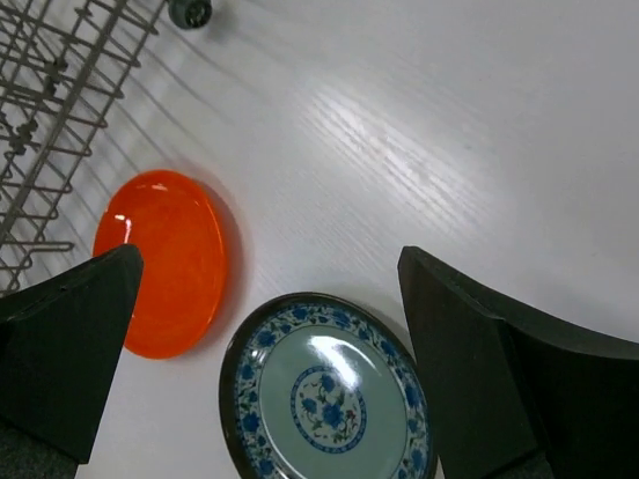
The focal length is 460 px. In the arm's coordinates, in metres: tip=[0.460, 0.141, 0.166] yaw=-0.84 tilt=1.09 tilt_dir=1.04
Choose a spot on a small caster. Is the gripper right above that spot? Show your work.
Small caster: pixel (189, 5)
Going straight down, the gripper lands at: (401, 257)
Gap right in the picture ≈ -0.144 m
Gap up in the picture ≈ 0.187 m
Picture right, in the arm's axes = (cos(yaw), sin(yaw)) = (cos(-0.84), sin(-0.84)) = (0.667, -0.745)
Picture up, in the arm's axes = (-sin(yaw), cos(yaw)) = (0.745, 0.667)
Move = gap right × picture right + gap up × picture up = -0.144 × (0.667, -0.745) + 0.187 × (0.745, 0.667) = (0.043, 0.232) m
Goal = tip + move = (0.460, 0.141) + (0.043, 0.232) = (0.503, 0.373) m
Distance to move = √(0.043² + 0.232²) = 0.236 m
Lined up (within 0.02 m)? 0.236 ≥ 0.02, so no
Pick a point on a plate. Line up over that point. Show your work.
Plate: pixel (161, 212)
Going straight down, the gripper lands at: (401, 257)
Gap right in the picture ≈ -0.202 m
Gap up in the picture ≈ 0.037 m
Picture right, in the arm's axes = (cos(yaw), sin(yaw)) = (cos(-0.84), sin(-0.84)) = (0.667, -0.745)
Picture up, in the arm's axes = (-sin(yaw), cos(yaw)) = (0.745, 0.667)
Move = gap right × picture right + gap up × picture up = -0.202 × (0.667, -0.745) + 0.037 × (0.745, 0.667) = (-0.107, 0.175) m
Goal = tip + move = (0.460, 0.141) + (-0.107, 0.175) = (0.353, 0.316) m
Distance to move = √((-0.107)² + 0.175²) = 0.205 m
Lined up before the move (within 0.02 m)? 0.205 ≥ 0.02, so no
